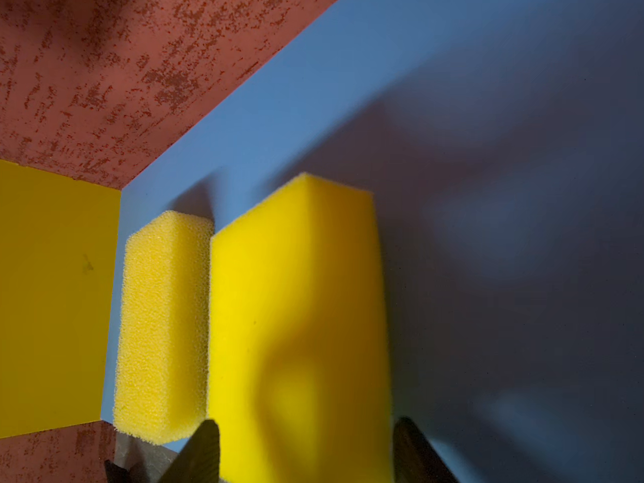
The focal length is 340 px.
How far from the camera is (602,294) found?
8.1 centimetres

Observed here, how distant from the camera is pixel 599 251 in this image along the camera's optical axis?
8.2cm

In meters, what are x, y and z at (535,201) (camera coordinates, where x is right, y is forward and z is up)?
(0.056, 0.093, 0.010)

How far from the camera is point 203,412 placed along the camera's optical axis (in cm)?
17.0

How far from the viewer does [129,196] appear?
30.9cm

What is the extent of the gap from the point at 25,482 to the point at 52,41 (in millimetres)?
647

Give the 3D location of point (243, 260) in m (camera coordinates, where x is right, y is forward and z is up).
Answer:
(-0.030, 0.125, -0.007)

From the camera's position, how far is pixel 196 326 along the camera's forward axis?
0.578 ft

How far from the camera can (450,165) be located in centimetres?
11.1

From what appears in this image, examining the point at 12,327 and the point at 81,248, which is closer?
the point at 12,327

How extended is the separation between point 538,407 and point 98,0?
369 mm

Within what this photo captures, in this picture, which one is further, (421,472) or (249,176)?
(249,176)

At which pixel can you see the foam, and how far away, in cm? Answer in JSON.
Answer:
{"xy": [294, 319], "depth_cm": 9.8}

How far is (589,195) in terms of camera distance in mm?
85

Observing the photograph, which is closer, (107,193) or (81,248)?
(81,248)

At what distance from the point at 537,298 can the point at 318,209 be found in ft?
0.203

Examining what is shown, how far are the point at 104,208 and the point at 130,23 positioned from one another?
15.8cm

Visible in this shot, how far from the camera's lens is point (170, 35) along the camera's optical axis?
0.993 feet
